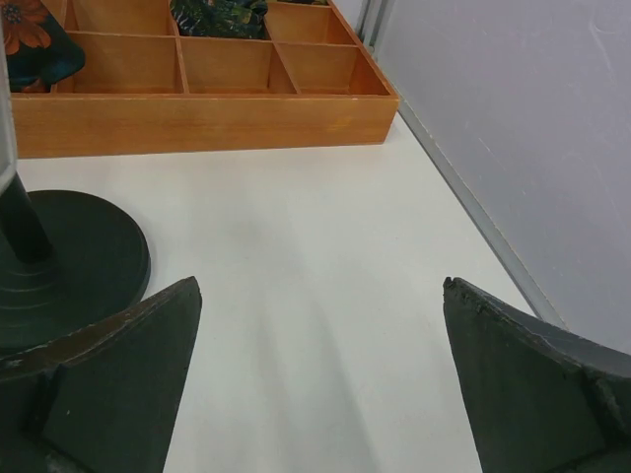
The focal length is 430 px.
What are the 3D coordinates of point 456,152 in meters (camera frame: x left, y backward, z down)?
(-0.148, -0.440, -0.088)

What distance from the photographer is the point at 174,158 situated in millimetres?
329

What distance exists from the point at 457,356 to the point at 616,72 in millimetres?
270

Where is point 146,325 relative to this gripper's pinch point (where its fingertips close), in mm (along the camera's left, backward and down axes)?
(43, 44, 5)

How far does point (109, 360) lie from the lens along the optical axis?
0.287 feet

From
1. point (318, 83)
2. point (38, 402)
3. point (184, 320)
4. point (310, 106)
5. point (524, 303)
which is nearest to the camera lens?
point (38, 402)

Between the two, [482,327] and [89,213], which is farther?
[89,213]

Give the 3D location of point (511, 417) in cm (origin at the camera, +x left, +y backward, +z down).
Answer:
(-4.4, -9.4, 4.0)

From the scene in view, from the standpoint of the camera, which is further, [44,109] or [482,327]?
[44,109]

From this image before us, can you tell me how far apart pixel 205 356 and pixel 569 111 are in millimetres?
315

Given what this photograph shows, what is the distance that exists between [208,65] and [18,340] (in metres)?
0.265

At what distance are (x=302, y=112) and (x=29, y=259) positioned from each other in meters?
0.210

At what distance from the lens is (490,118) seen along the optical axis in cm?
39.7

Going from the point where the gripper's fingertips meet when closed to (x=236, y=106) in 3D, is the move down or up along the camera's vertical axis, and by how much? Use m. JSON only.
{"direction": "up", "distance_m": 0.113}

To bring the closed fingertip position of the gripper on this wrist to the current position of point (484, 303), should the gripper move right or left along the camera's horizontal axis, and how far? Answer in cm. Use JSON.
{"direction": "right", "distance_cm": 4.3}

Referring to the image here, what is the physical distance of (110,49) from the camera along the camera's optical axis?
0.341 meters

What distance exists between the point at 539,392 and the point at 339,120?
30.5 centimetres

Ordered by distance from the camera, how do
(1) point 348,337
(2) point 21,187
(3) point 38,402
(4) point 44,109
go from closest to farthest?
(3) point 38,402
(2) point 21,187
(1) point 348,337
(4) point 44,109

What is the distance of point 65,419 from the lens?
0.240 ft

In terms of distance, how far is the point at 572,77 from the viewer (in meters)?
0.316

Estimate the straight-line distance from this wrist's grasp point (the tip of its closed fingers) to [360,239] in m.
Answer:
0.165

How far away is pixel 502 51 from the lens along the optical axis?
373 millimetres

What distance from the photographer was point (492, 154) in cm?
39.8

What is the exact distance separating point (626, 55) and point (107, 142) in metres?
0.363

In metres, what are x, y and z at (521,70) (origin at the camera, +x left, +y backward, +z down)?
(-0.176, -0.358, -0.142)

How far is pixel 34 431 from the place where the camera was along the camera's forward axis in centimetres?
6.6

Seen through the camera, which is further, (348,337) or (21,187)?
(348,337)
